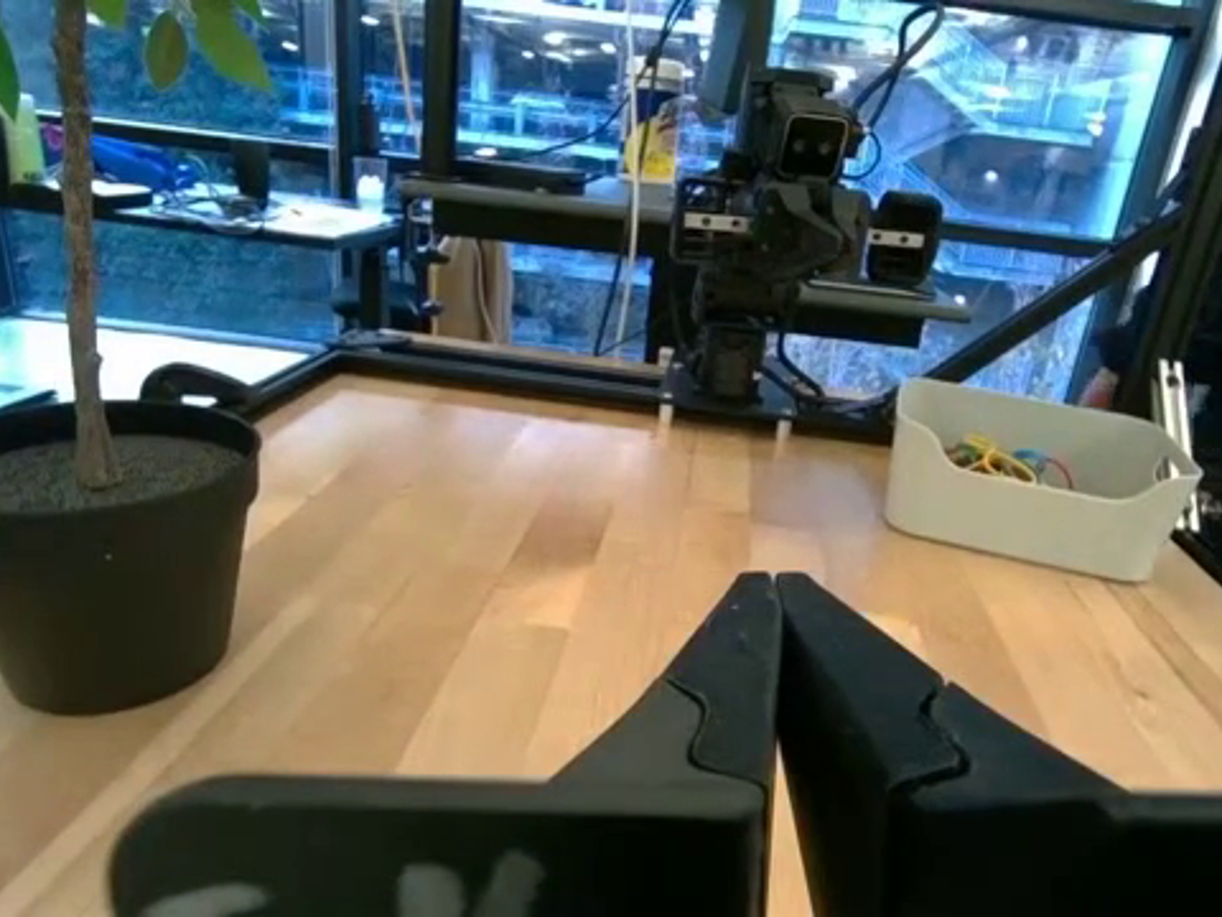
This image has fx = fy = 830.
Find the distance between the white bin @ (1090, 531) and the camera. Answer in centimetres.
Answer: Seen from the camera, the white bin @ (1090, 531) lies at a depth of 53.4 centimetres.
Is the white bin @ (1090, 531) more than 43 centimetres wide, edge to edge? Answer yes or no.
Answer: no
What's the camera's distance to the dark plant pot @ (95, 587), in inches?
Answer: Relative to the camera, the dark plant pot @ (95, 587) sits at a depth of 11.5 inches.
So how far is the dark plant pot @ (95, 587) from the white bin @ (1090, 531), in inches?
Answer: The dark plant pot @ (95, 587) and the white bin @ (1090, 531) sit about 21.1 inches from each other.
